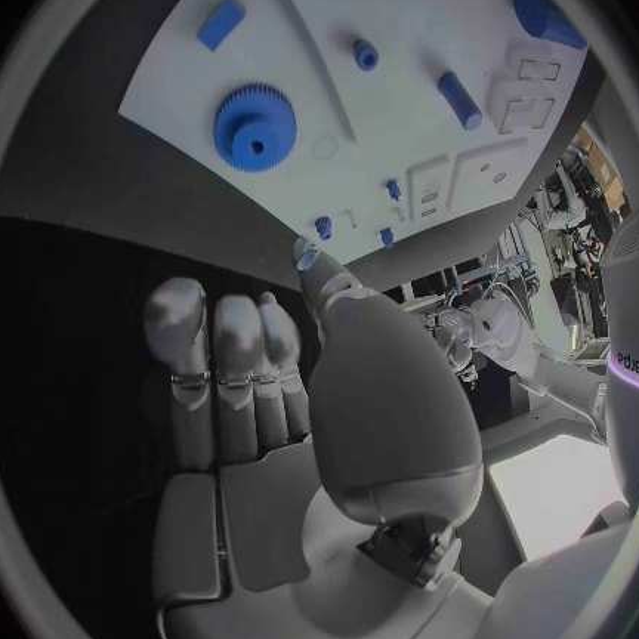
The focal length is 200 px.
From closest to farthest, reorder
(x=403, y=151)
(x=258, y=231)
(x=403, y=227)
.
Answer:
(x=403, y=151) → (x=258, y=231) → (x=403, y=227)

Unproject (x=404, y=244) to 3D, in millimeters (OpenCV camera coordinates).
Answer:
(180, -127, 387)

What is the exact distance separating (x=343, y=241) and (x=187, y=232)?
232 mm

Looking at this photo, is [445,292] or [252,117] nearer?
[252,117]

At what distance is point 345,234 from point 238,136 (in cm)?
21.5

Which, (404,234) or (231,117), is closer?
(231,117)

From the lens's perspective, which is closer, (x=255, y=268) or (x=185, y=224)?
(x=185, y=224)

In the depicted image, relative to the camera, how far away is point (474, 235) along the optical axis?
15.94 inches

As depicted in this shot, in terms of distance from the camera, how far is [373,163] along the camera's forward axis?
0.177 meters

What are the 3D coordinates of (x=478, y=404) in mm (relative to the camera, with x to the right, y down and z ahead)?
(2258, 958, 2176)

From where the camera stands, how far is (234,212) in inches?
7.82

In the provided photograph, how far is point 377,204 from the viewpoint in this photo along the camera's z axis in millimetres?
244

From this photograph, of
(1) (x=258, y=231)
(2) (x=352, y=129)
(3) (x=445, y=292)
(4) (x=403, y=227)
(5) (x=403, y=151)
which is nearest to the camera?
(2) (x=352, y=129)

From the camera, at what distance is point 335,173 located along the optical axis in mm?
183

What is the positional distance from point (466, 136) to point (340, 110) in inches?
5.67

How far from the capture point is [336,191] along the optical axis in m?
0.207

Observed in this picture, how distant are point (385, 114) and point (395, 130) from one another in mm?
23

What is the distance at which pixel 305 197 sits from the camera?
0.204 metres

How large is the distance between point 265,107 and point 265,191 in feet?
0.280

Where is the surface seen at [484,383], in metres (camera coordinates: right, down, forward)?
(2.340, 0.721, 2.177)

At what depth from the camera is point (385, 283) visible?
2.061 feet

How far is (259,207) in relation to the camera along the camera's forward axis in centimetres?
20.5

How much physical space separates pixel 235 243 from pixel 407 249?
0.352 m
